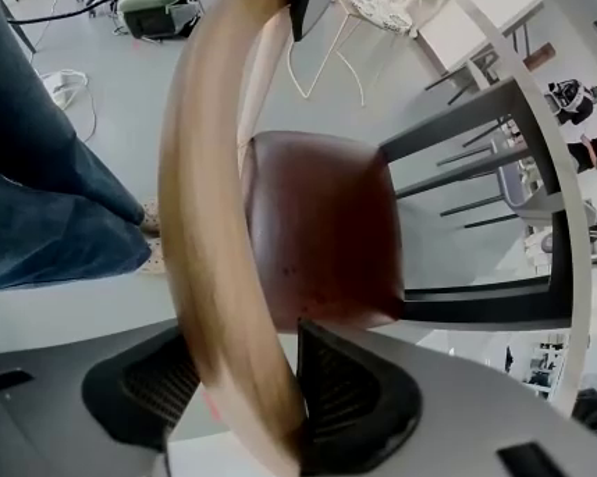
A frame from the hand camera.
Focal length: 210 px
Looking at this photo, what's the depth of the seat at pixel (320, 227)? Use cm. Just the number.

35.7

